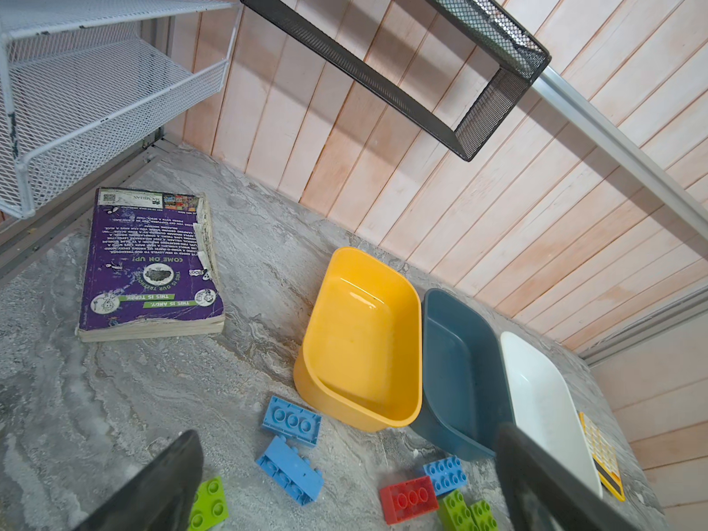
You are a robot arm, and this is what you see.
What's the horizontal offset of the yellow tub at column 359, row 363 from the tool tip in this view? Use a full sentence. The left-right offset of the yellow tub with respect to the end effector is 1.8 centimetres right.
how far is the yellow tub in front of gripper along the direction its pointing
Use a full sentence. In the gripper's forward direction, the gap from the tips to the yellow tub measures 26.9 centimetres.
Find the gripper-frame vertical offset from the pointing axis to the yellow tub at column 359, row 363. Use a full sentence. The gripper's vertical error to the yellow tub at column 359, row 363, expressed in its own frame, is 21.5 centimetres down.
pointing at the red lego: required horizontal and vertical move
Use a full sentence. Centering the claw on the red lego means moving it 7.0 centimetres right and 27.5 centimetres down.
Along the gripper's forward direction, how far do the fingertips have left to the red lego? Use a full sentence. Depth-wise, along the approach, the red lego lies in front of the fingers by 13.1 centimetres.
